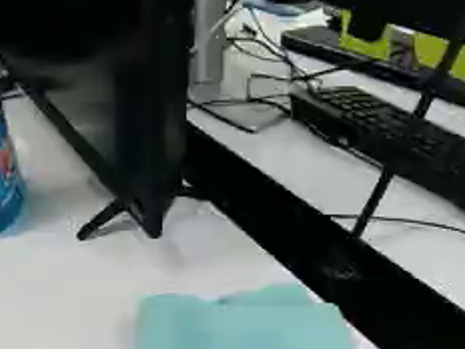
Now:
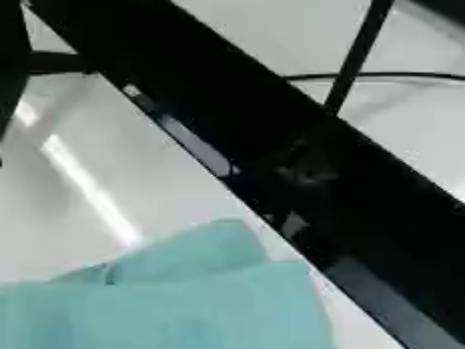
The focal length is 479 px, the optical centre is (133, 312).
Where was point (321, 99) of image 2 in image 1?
[349, 228]
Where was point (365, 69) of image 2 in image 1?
[377, 214]
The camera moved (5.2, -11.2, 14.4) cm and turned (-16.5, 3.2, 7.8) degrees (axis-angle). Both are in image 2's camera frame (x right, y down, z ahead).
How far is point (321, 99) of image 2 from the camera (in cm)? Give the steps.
In image 1: (349, 228)
Lens distortion: small
Without the rotation = (349, 228) rotated by (16.5, -3.2, -7.8) degrees = (314, 48)
Parallax in y = 48 − 99 = -51 px
Pixels from centre = 48 − 312 = -264 px
Depth = (focal length × move down − pixels from centre × move ahead) ÷ parallax = (479 × (-11.2) − (-264) × 14.4) ÷ (-51) = (-5364.8 − (-3801.6)) ÷ (-51) = -1563.2 ÷ (-51) = 30.7 cm
